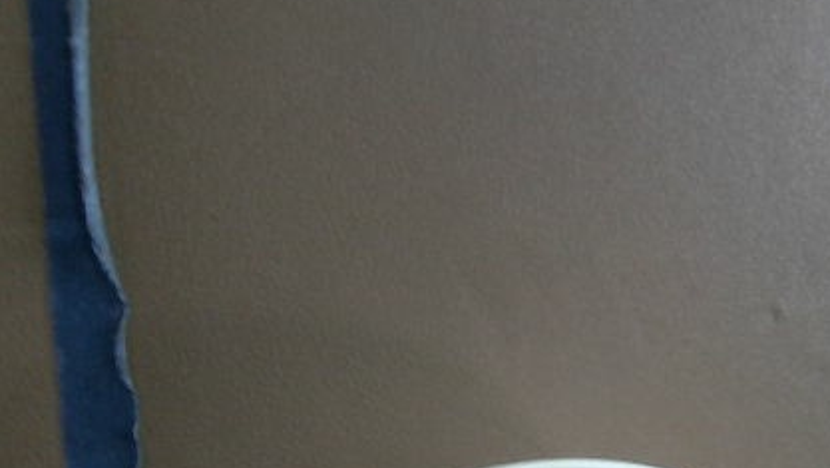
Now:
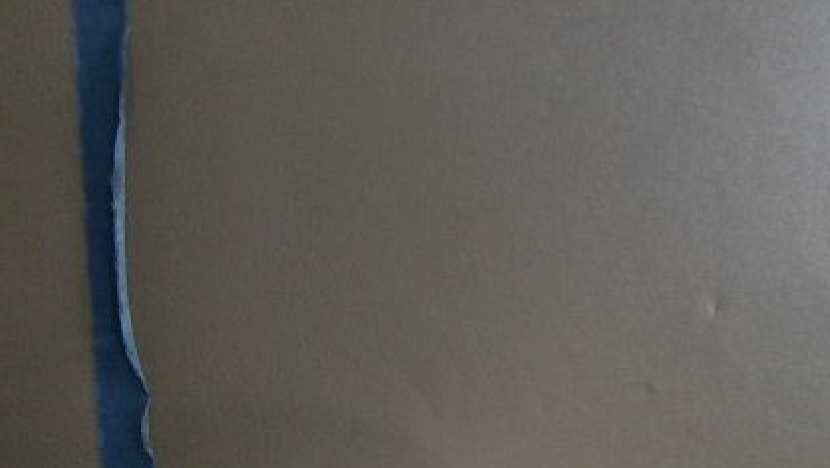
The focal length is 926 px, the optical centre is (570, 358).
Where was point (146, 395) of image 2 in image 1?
[121, 304]
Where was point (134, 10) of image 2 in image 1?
out of view
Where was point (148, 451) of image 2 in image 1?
[125, 380]
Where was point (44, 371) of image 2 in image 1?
out of view
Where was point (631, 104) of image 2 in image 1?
out of view
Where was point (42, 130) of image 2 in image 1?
out of view
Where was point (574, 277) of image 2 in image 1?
[686, 165]
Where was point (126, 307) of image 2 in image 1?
[92, 183]
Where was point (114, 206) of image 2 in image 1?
[74, 41]
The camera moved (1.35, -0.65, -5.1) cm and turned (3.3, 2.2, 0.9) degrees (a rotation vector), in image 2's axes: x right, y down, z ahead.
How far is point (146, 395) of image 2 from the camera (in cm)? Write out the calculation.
Same point in image 1: (121, 304)
Lens distortion: small
With the camera's turn undone = (121, 304) rotated by (-3.3, -2.2, -0.9) degrees = (77, 364)
Disparity in x = 77 - 146 = -69 px
Pixels from centre = 77 - 570 = -493 px
Depth = (focal length * move right - pixels from centre * move ahead) / disparity = (926 * 1.35 - (-493) * (-5.1)) / (-69) = (1250.1 - 2514.3) / (-69) = -1264.2 / (-69) = 18.3 cm
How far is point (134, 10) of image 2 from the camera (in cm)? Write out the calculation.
Same point in image 1: out of view, so can't triangulate
Estimated depth: about 18.3 cm
